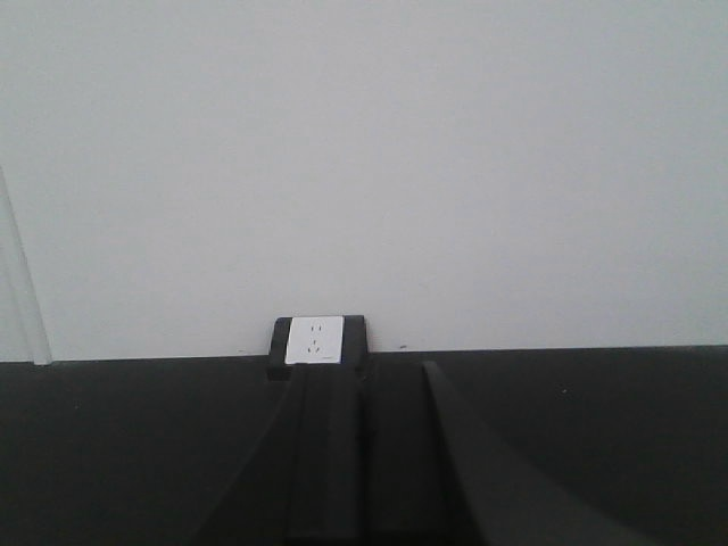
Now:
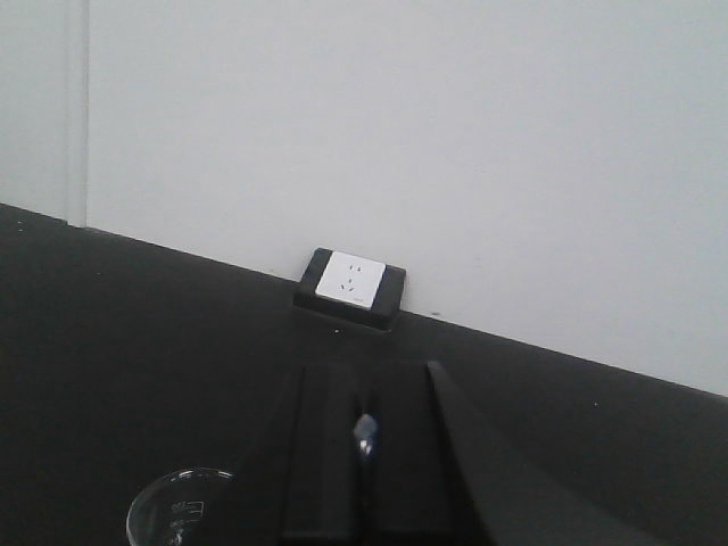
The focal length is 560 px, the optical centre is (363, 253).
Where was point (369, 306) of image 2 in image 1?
[338, 361]
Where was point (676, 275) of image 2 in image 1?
[599, 251]
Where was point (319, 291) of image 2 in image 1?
[288, 361]
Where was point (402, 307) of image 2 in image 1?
[370, 350]
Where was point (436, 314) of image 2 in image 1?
[403, 347]
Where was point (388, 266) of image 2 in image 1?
[346, 317]
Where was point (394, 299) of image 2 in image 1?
[360, 346]
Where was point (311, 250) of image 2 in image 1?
[272, 323]
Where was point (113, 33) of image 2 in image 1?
[28, 179]
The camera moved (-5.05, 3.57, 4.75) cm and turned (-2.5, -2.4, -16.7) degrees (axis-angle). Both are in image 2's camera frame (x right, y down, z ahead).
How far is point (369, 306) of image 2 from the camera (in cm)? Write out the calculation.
In image 1: (338, 361)
Lens distortion: small
With the camera's turn undone = (338, 361) rotated by (2.5, 2.4, 16.7) degrees = (335, 328)
Parallax in x = 335 - 369 = -34 px
Pixels from centre = 335 - 363 = -28 px
Depth = (focal length * move right - pixels from centre * move ahead) / parallax = (560 * (-5.05) - (-28) * 4.75) / (-34) = (-2828 - (-133)) / (-34) = -2695 / (-34) = 79.3 cm
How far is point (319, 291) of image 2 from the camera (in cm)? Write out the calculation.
In image 1: (288, 361)
Lens distortion: small
With the camera's turn undone = (288, 361) rotated by (2.5, 2.4, 16.7) degrees = (288, 313)
Parallax in x = 288 - 319 = -31 px
Pixels from centre = 288 - 363 = -75 px
Depth = (focal length * move right - pixels from centre * move ahead) / parallax = (560 * (-5.05) - (-75) * 4.75) / (-31) = (-2828 - (-356.25)) / (-31) = -2471.75 / (-31) = 79.7 cm
